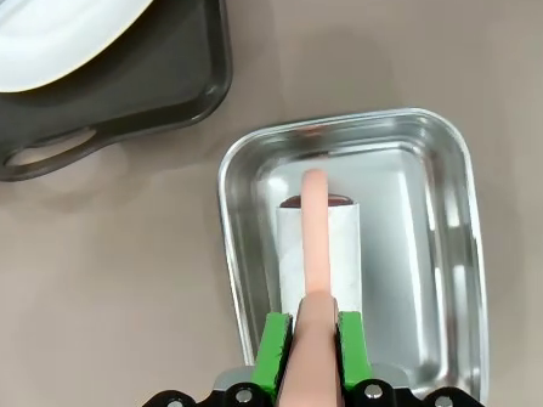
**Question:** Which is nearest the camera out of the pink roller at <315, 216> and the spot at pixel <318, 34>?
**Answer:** The pink roller at <315, 216>.

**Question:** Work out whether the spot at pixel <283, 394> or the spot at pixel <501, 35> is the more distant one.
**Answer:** The spot at pixel <501, 35>.

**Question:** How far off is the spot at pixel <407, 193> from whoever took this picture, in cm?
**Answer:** 26.0 cm.

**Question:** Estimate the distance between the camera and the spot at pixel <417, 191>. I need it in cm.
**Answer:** 25.8 cm.

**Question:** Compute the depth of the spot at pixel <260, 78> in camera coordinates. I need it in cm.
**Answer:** 27.4 cm.

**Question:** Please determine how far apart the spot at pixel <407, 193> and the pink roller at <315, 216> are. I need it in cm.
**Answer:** 10.5 cm.

